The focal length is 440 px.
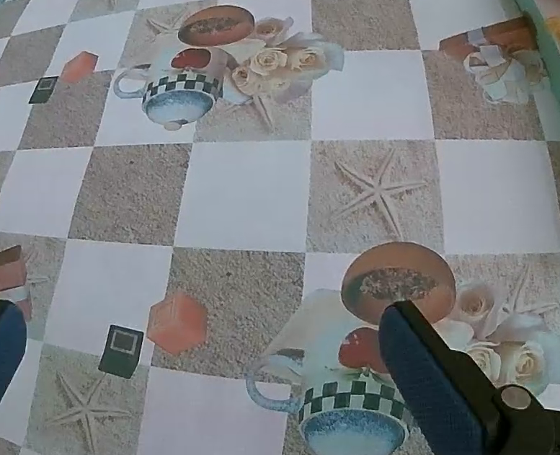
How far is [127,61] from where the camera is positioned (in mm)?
277

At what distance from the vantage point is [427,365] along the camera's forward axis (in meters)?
0.090

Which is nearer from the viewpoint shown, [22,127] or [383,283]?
[383,283]

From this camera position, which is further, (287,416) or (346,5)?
(346,5)

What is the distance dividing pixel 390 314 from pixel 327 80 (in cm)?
17.0

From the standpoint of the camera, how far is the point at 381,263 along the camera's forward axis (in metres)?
0.203

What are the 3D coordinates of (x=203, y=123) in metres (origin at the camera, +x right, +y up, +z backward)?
(-0.043, 0.060, -0.247)

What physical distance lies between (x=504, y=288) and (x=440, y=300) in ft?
0.109

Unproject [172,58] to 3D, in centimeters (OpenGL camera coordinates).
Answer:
(-6.9, 11.1, -27.0)

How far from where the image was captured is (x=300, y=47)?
0.841 feet

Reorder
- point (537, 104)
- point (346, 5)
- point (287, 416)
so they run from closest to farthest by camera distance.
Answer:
point (287, 416)
point (537, 104)
point (346, 5)

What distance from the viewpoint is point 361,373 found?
0.611ft

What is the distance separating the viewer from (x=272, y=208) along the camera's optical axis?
222 mm

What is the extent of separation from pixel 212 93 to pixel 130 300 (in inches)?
5.08

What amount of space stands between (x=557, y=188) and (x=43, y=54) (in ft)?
1.212

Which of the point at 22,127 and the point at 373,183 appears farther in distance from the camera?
the point at 22,127

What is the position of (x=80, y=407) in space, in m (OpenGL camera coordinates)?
(-0.096, -0.095, -0.195)

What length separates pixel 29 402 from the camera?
19.9 centimetres

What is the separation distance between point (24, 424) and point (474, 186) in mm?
266

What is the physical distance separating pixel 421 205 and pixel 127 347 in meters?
0.160

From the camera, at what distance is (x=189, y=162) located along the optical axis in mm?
239

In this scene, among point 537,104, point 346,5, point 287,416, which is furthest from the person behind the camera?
point 346,5

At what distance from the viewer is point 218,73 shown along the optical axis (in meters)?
0.258
